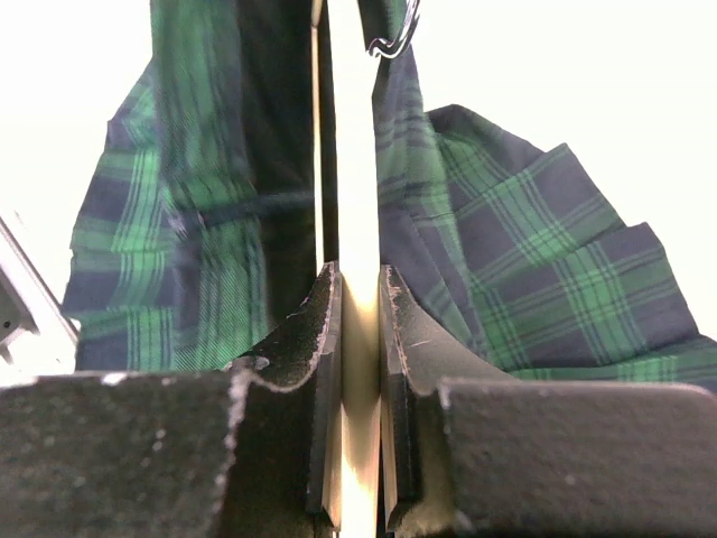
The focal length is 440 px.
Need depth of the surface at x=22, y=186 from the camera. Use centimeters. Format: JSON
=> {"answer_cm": 39.8}
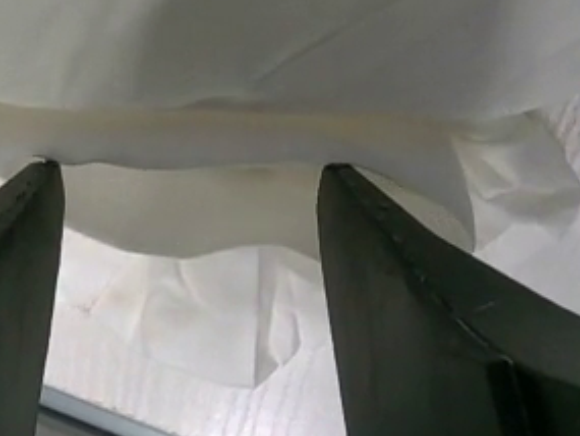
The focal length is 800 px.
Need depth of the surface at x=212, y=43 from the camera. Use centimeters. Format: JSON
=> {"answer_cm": 17.1}
